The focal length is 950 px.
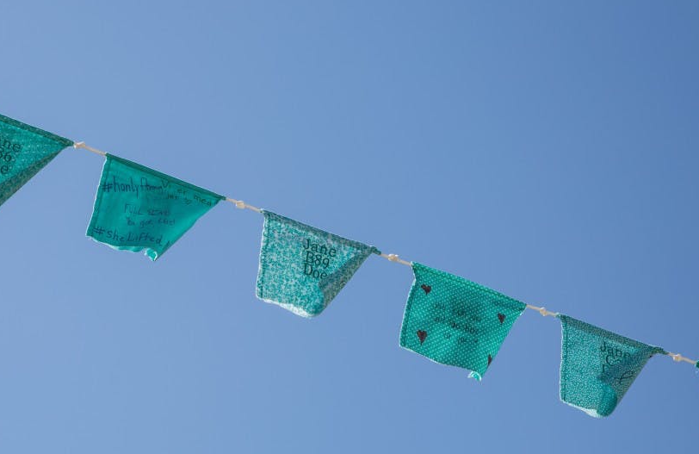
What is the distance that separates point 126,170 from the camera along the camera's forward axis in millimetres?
4917

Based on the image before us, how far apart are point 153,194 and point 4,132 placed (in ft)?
2.63

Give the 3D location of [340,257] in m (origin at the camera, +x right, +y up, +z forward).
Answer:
(-0.05, -0.16, 5.13)

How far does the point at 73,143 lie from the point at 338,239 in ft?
4.83

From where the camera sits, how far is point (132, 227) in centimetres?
491

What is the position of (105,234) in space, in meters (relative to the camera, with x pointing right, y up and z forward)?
(-1.24, -0.04, 4.83)

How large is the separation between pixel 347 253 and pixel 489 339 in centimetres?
96

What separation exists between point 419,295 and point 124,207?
1.67 metres

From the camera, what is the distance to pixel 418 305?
5274 millimetres

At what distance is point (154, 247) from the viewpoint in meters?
4.96

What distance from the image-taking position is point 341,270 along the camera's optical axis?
5.11 m

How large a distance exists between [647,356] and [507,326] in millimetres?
913

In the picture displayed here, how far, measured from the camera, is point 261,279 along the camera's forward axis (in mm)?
5051

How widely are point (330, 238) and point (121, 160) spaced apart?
1.17 meters

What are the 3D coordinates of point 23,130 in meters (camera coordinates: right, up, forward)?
(-1.67, 0.49, 4.86)

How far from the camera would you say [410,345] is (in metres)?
5.26

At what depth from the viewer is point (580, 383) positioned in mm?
5495

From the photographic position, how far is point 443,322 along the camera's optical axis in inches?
208
